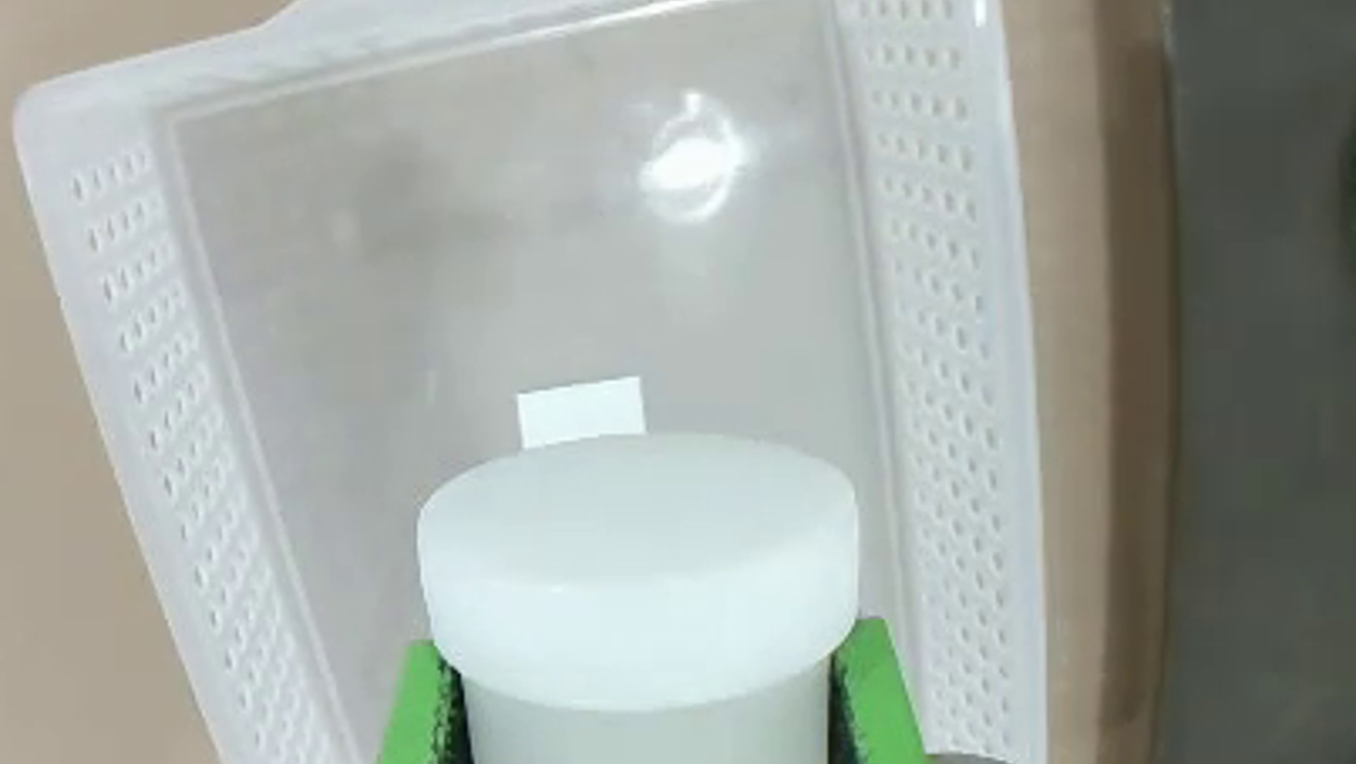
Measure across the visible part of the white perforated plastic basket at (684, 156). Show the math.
True size ≈ 21.3 cm
Opposite edges: (92, 392), (1026, 339)
Apparent size = √((1026 - 92)² + (392 - 339)²) = 936 px
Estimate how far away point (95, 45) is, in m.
0.30
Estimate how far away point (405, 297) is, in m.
0.33
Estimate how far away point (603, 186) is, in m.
0.33
